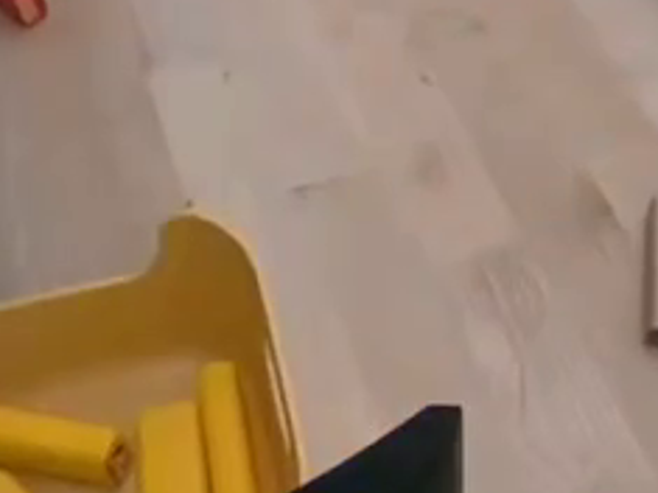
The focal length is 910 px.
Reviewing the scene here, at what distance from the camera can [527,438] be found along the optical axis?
1.154 ft

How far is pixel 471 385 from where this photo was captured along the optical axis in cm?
36.8

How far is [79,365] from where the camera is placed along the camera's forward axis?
374 millimetres

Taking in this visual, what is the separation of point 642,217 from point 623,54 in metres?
0.12

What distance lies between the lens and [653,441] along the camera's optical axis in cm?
34.5

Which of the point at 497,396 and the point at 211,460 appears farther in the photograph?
the point at 497,396

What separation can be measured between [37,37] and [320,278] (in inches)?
8.48

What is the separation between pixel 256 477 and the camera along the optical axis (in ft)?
1.10

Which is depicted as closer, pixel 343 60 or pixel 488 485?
pixel 488 485

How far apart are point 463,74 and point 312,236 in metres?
0.13

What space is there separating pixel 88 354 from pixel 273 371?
0.303 feet

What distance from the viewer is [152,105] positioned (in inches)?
18.78

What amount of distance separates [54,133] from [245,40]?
10.6cm

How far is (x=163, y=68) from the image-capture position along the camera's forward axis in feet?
1.62

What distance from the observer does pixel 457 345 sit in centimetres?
38.0

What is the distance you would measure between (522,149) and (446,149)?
1.48 inches

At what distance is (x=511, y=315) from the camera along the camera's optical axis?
1.270 ft

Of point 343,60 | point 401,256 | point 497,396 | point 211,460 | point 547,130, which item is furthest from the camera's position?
point 343,60

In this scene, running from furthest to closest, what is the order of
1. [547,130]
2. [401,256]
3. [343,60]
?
[343,60]
[547,130]
[401,256]

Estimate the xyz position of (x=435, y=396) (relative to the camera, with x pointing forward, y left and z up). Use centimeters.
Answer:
(36.7, -4.4, -6.1)

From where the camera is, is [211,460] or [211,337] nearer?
[211,460]

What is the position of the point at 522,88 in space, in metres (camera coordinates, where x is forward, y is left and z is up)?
(0.470, -0.102, 0.084)

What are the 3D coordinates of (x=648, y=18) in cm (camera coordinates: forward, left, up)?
(49.9, -18.2, 13.2)
